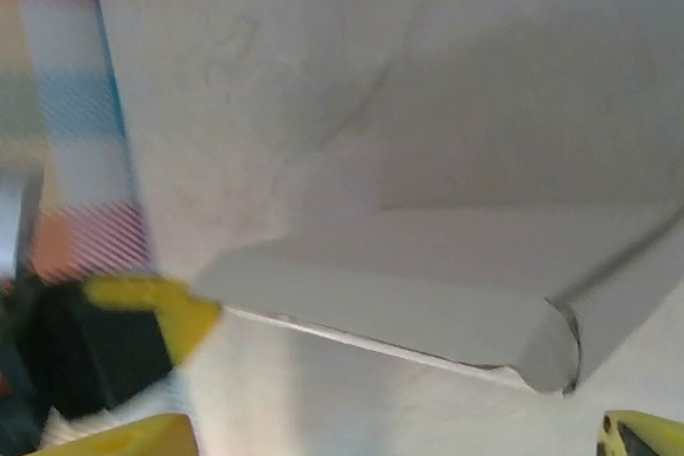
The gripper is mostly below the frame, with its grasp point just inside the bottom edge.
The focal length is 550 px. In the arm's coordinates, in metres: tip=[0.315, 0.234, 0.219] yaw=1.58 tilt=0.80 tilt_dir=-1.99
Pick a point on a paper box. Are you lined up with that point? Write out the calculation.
Paper box: pixel (520, 295)
Going straight down, the gripper lands at: (593, 325)
Offset right in the picture ≈ -0.020 m
Offset up in the picture ≈ 0.006 m
Picture right, in the arm's axes = (cos(yaw), sin(yaw)) = (cos(1.58), sin(1.58)) = (-0.009, 1.000)
Picture up, in the arm's axes = (-sin(yaw), cos(yaw)) = (-1.000, -0.009)
Move = offset right * picture right + offset up * picture up = -0.020 * (-0.009, 1.000) + 0.006 * (-1.000, -0.009) = (-0.006, -0.020) m
Target = tip + move = (0.315, 0.234) + (-0.006, -0.020) = (0.309, 0.214) m
Length of the move = sqrt((-0.006)^2 + (-0.020)^2) = 0.021 m
Lined up (within 0.02 m)? 0.021 >= 0.02, so no
